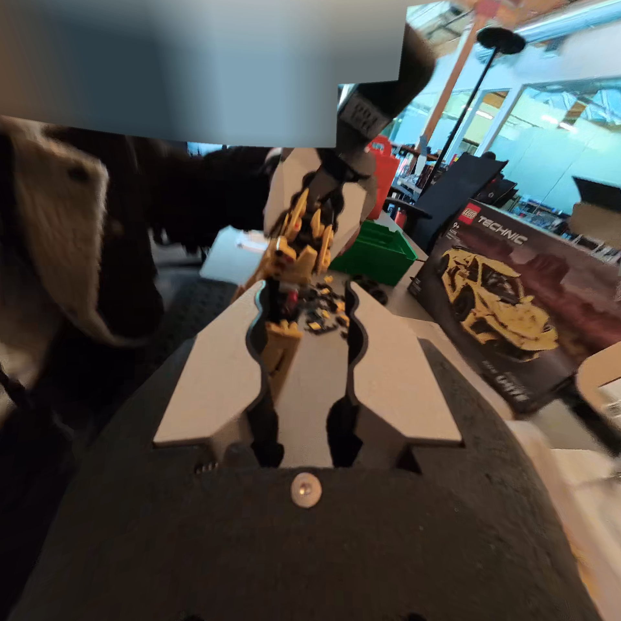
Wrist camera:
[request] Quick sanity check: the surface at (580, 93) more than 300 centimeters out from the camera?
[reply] yes
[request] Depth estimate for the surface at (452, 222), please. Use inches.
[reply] Roughly 24.8 inches.
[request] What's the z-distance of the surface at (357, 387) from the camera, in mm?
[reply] That's 75 millimeters.
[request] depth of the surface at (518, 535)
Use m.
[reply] I'd estimate 0.047 meters.
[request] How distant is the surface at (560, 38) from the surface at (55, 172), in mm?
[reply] Approximately 6674 millimeters.
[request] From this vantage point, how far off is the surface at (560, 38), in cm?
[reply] Estimated at 388.4 centimeters.
